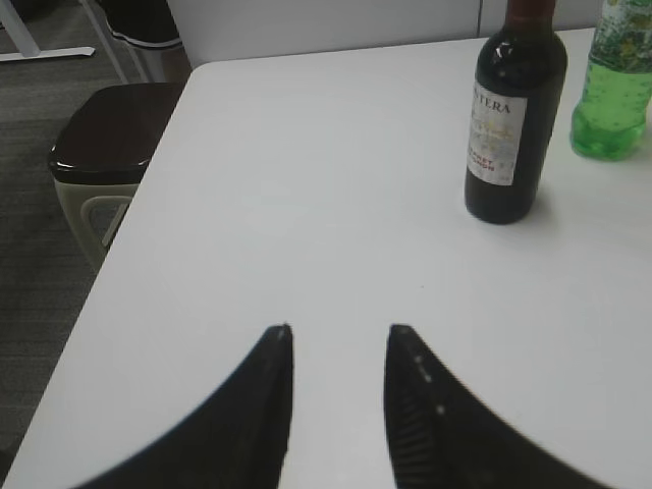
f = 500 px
Q1. Swiping the green bottle near (609, 112) toward the gripper: left or right, from the camera's view?
A1. left

Q2. If this photo were rotated a quarter turn clockwise, which part would the green bottle near (609, 112) end up in, top or bottom?
A2. bottom

Q3. If the robot kept only the left half of the image, would the wine bottle near (522, 60) still be visible?
A3. no

